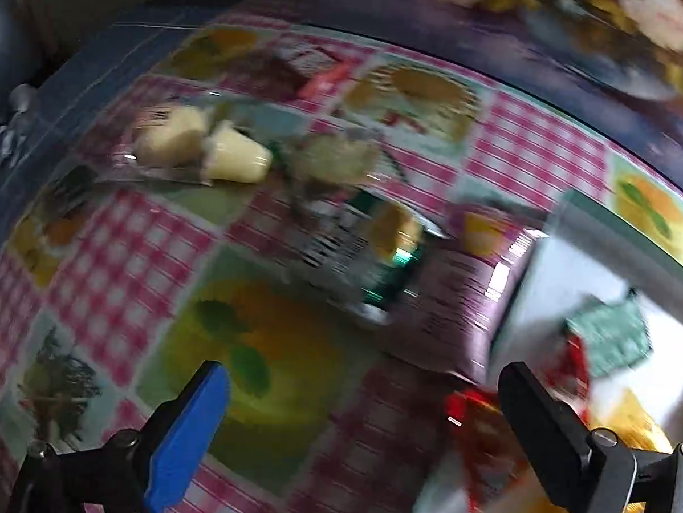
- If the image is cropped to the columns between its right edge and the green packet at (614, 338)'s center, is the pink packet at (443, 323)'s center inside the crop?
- no
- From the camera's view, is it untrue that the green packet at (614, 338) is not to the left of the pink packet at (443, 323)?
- no
